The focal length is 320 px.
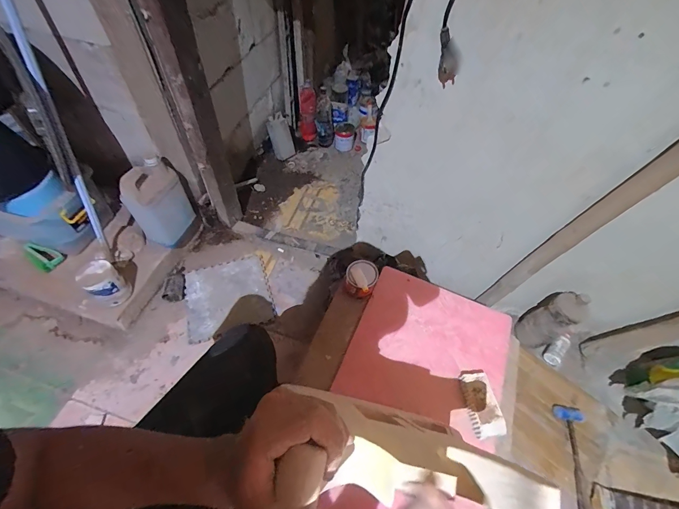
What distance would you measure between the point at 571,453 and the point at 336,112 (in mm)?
1656

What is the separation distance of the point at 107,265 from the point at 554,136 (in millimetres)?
1242

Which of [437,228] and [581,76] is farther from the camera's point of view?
[437,228]

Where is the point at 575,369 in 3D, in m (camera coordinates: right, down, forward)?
(0.858, 0.419, 1.171)

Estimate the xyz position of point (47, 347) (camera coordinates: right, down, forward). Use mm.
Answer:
(-980, 312, 1078)

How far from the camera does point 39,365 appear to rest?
105.0cm

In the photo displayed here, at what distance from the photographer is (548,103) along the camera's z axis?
0.64 metres

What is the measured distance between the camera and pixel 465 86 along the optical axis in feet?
2.17

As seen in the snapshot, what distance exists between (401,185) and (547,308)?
0.61 m

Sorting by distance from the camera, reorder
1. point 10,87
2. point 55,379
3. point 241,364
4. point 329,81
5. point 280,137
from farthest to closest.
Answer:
1. point 329,81
2. point 280,137
3. point 55,379
4. point 10,87
5. point 241,364

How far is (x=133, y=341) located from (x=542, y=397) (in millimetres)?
1371

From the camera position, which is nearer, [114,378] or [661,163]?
[661,163]

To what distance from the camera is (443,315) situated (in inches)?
30.56

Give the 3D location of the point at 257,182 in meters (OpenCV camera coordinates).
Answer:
(-0.378, -0.331, 1.485)

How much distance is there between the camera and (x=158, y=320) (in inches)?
45.28

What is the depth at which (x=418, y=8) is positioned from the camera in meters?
0.57

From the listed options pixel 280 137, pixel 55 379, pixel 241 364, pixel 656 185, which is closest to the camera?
pixel 241 364

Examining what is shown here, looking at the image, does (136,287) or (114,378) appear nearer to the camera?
(114,378)

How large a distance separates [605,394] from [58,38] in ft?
6.51

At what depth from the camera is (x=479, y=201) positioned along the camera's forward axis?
2.944ft

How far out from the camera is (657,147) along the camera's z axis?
2.085 feet

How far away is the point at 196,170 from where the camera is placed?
1.13 meters

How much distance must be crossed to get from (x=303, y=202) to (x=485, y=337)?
39.78 inches
